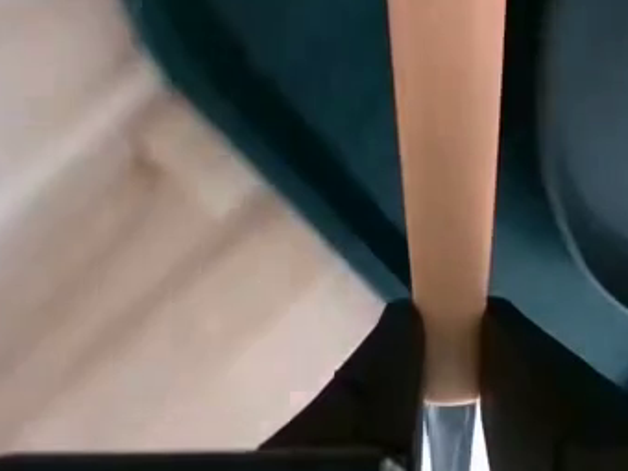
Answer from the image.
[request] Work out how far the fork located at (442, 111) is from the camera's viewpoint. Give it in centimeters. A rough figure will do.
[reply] ~8 cm
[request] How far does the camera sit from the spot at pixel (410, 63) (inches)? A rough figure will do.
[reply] ~3 in
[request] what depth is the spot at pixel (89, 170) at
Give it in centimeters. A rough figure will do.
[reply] ~19 cm
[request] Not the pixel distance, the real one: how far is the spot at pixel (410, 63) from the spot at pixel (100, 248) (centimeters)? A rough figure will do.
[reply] ~15 cm
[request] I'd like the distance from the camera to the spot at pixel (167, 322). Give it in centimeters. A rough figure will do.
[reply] ~21 cm
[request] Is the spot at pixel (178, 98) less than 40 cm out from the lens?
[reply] yep
